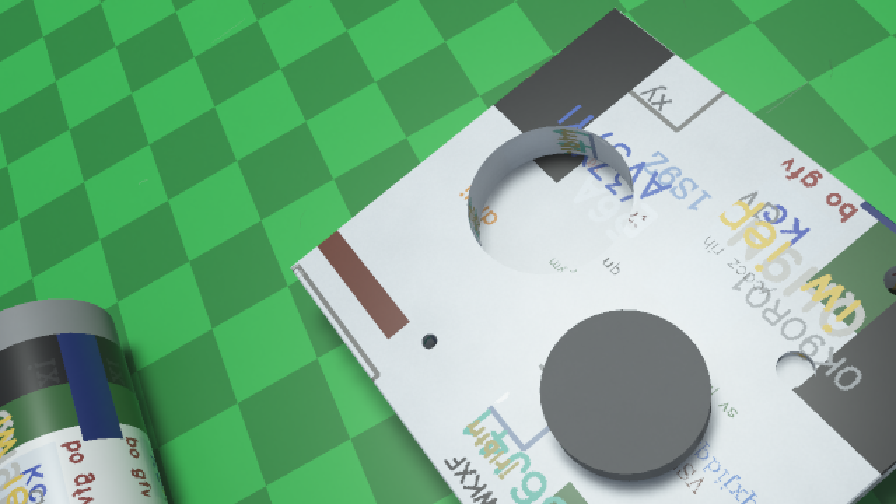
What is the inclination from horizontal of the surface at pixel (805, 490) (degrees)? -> About 0°
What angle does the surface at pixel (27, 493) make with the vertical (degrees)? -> About 87°
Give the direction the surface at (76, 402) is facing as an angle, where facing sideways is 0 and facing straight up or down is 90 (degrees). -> About 44°
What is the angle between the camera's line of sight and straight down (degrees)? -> About 30°
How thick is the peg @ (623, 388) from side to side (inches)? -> About 2 in
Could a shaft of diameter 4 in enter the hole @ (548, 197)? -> No
